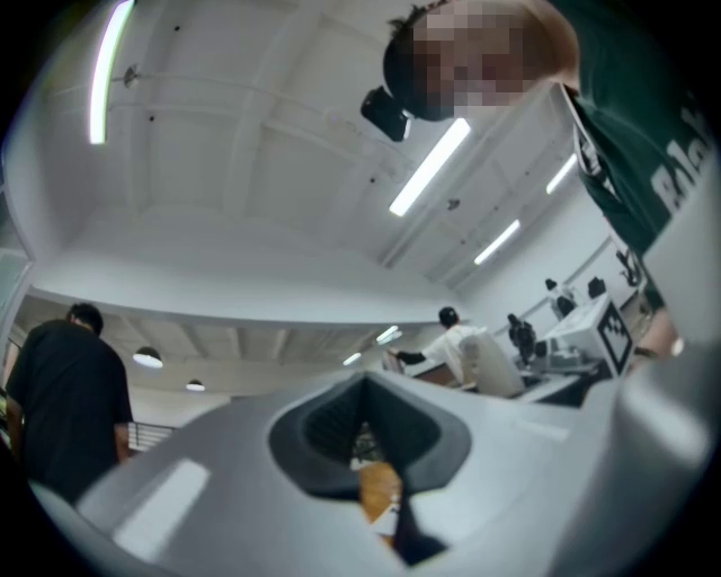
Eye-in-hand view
> What's the 3D distance the surface at (437,280) to the surface at (243,313)?
It comes to 4.02 m.
> Depth ordering question: the surface at (414,319) in front of the surface at (437,280) relative to the camera? Write 1 for yes and 0 for no.
1
> Verify: the surface at (254,167) has smaller depth from the camera than the surface at (427,343). Write 1 for yes and 0 for no.
1
> how far away is the surface at (334,295) from the camera in this shot
Somewhere near 2.12 m.
> In this photo, does the surface at (243,313) lie less than 0.6 m from the point the shot was taken from? Write 1 for yes and 0 for no.
0
> Taking depth into account, what's the distance between the surface at (334,295) and the surface at (254,167)?
I get 1.90 m.
> depth of the surface at (420,141)
1.76 m.
> I want to know how far the surface at (414,319) is from the surface at (420,141).
They're about 2.63 m apart.
